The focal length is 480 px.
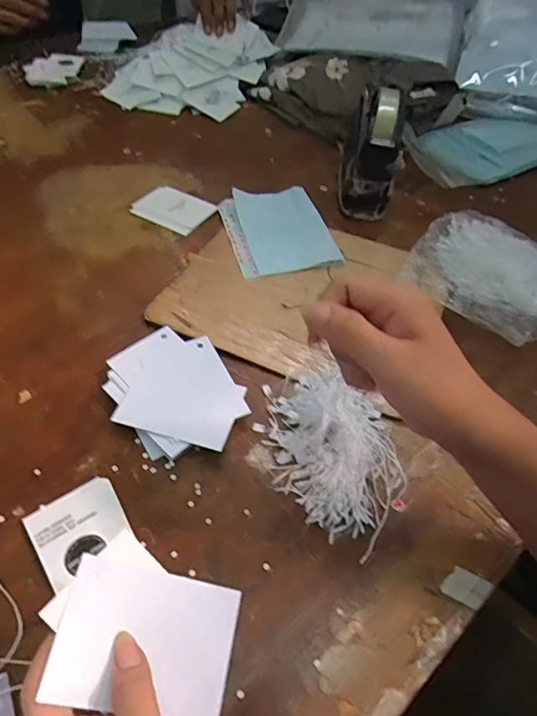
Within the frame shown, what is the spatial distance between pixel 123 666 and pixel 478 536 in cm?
27.1

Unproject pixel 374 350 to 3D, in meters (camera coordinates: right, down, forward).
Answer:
(0.057, -0.004, 0.257)

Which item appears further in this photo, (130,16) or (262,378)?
(130,16)

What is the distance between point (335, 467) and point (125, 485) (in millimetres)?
173

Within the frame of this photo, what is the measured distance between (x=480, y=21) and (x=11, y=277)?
0.918 m

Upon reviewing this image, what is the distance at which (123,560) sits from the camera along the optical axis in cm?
28.5

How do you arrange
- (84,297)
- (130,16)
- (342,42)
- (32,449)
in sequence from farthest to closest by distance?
1. (130,16)
2. (342,42)
3. (84,297)
4. (32,449)

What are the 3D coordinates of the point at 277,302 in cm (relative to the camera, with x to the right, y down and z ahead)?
(1.0, -6.1, 52.9)

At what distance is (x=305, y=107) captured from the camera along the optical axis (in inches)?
31.90

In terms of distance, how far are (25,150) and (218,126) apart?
300 mm

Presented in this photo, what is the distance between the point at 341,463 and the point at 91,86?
0.816m

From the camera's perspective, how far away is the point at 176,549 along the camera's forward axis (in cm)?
35.7

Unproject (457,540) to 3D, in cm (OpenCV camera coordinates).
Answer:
(14.7, 14.2, 37.2)

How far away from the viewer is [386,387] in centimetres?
26.4

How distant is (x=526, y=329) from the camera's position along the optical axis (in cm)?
50.1

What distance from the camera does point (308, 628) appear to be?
0.328 metres

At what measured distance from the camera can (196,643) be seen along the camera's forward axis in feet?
0.926

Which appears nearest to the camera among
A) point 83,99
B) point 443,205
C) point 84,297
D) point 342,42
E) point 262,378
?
point 262,378

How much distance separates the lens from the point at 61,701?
242 millimetres

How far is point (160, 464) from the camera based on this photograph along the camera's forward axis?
400 mm

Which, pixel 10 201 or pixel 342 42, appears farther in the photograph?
pixel 342 42

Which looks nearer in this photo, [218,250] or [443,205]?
[218,250]

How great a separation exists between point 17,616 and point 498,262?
0.573 metres
